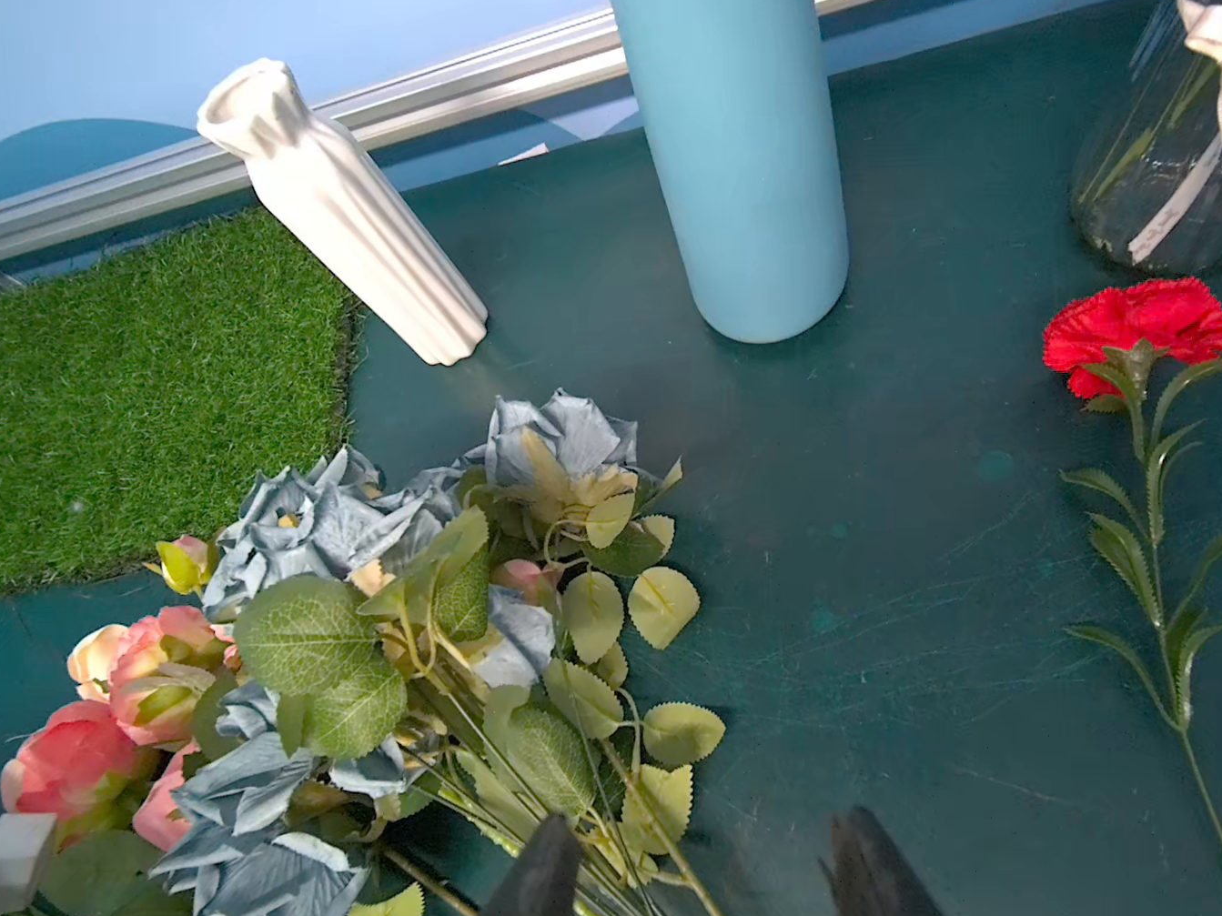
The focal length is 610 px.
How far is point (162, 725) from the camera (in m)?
0.337
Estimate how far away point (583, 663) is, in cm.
33.2
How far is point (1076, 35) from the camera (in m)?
0.428
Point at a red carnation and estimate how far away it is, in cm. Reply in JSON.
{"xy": [1168, 310], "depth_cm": 27.7}
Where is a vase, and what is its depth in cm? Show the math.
Pixel: (319, 182)
Edge pixels: (310, 251), (386, 179)
Apparent size = sqrt((386 - 310)**2 + (251 - 179)**2) = 105 px
Actual size ~ 5.8 cm
Distance from the camera = focal length * actual size / apparent size = 610 * 5.8 / 105 = 33.7 cm
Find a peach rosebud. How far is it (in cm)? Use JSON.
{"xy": [76, 761], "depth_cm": 34.3}
